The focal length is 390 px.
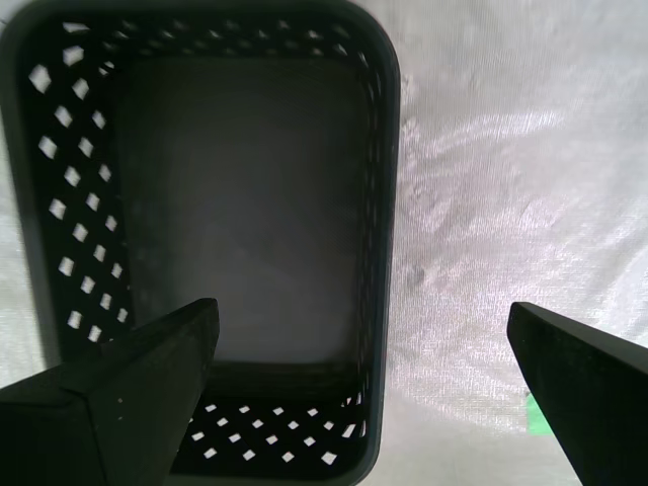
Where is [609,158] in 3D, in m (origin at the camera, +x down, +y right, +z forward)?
(-0.041, 0.131, 0.184)

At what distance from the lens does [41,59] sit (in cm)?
14.1

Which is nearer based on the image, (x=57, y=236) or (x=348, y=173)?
(x=57, y=236)

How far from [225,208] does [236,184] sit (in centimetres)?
1.3

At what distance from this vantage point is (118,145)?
0.189m

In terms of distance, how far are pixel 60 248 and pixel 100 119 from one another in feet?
0.207

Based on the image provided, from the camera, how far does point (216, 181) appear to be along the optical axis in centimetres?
19.3

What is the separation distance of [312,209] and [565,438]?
5.46 inches

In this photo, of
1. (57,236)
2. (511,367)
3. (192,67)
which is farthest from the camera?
(511,367)

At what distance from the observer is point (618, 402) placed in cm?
7.1

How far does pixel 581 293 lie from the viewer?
0.202 meters

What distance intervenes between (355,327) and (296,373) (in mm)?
43

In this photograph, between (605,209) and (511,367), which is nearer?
(605,209)

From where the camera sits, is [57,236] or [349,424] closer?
[57,236]

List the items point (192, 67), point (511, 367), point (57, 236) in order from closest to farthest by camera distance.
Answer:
point (57, 236), point (192, 67), point (511, 367)

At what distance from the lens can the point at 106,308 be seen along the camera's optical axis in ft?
0.616

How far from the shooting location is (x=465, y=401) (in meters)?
0.220

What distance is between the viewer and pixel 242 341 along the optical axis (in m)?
0.214

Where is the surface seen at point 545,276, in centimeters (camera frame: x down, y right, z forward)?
(1.6, 11.0, 20.0)

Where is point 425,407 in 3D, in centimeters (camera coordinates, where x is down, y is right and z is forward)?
(9.2, 5.4, 22.2)

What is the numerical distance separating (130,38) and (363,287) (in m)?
0.143

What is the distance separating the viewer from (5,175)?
7.77 inches

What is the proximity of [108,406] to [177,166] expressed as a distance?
0.492 feet
